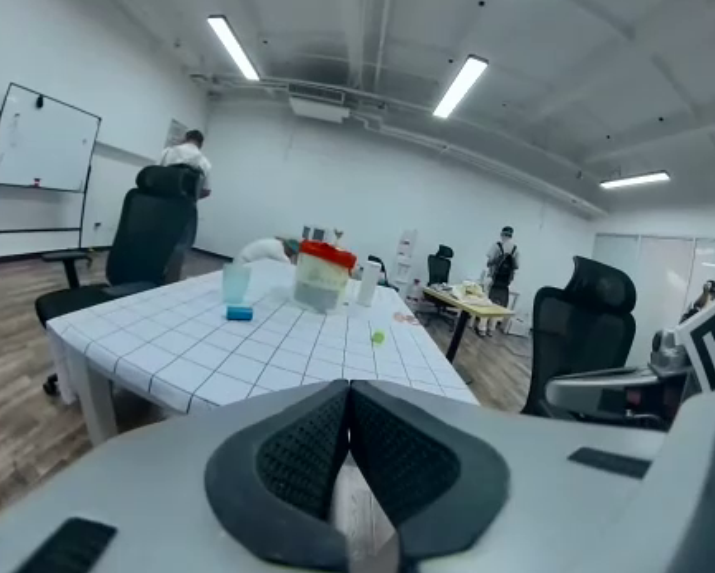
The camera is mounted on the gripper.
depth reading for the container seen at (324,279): 75 cm.
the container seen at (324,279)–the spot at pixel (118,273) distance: 121 cm.
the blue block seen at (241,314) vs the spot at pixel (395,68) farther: The spot at pixel (395,68).
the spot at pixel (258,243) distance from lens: 261 cm.
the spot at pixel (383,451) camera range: 9 cm.
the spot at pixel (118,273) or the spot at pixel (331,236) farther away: The spot at pixel (331,236).
